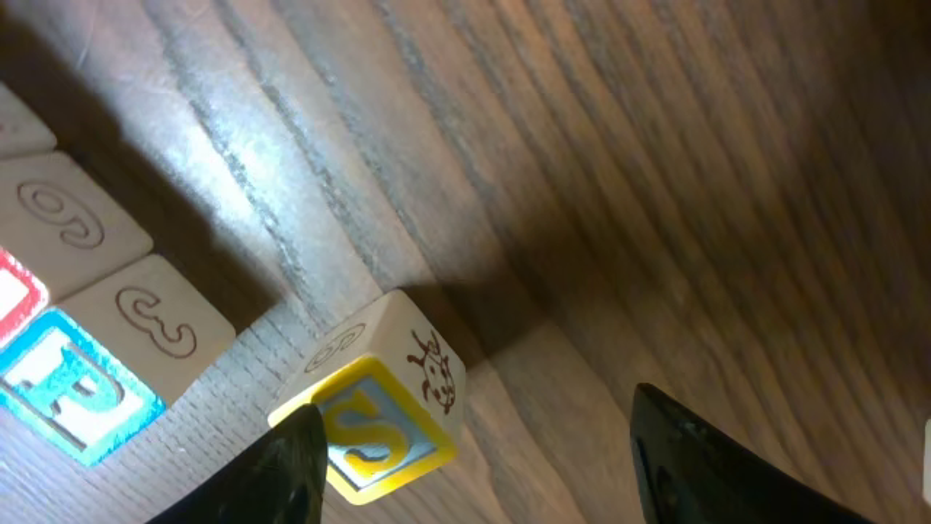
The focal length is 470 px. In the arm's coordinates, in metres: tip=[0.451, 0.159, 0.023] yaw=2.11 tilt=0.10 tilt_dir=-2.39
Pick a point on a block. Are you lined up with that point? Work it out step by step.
Block: at (380, 377)
Where the gripper would land: (461, 399)
Error right in the picture ~ -0.016 m
Error up in the picture ~ 0.011 m
Picture right, in the arm's axes = (cos(yaw), sin(yaw)) = (cos(2.11), sin(2.11)) = (-0.513, 0.858)
Picture up, in the arm's axes = (-sin(yaw), cos(yaw)) = (-0.858, -0.513)
Move = error right * picture right + error up * picture up = -0.016 * (-0.513, 0.858) + 0.011 * (-0.858, -0.513) = (-0.001, -0.019) m
Target = tip + move = (0.451, 0.159) + (-0.001, -0.019) = (0.450, 0.140) m
Distance to move = sqrt((-0.001)**2 + (-0.019)**2) = 0.019 m
Lined up (within 0.02 m)? 0.019 < 0.02, so yes
